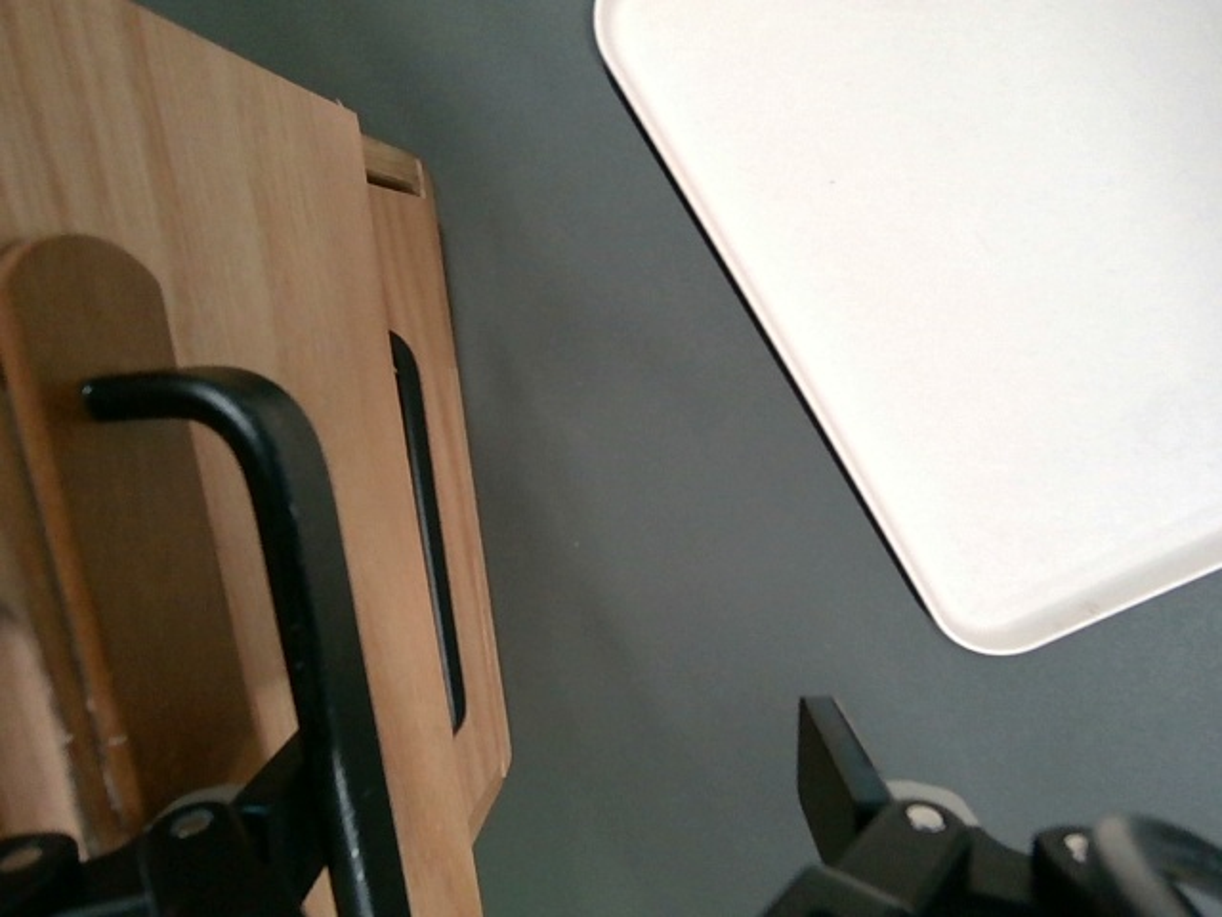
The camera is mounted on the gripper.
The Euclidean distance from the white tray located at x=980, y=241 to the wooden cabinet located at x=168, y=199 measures 320 millimeters.
